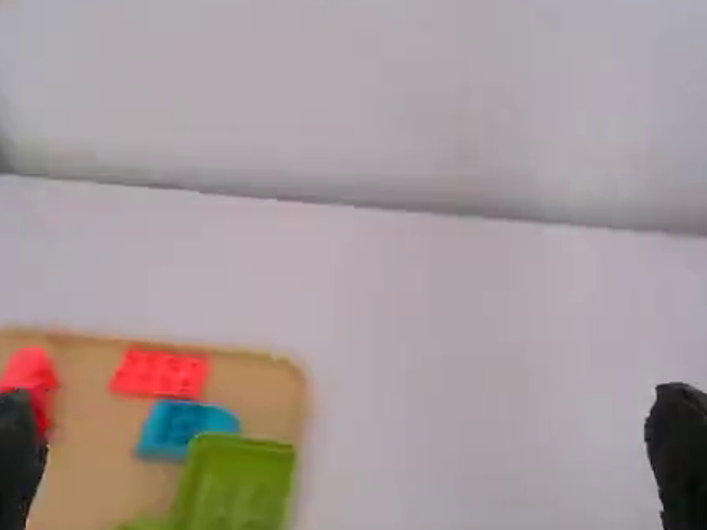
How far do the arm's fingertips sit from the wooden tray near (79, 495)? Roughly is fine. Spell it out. Three hundred seventy-one millimetres
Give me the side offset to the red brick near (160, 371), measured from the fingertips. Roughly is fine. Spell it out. One hundred thirty-one millimetres to the left
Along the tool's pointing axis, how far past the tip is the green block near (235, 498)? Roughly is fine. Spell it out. One hundred seventy-six millimetres
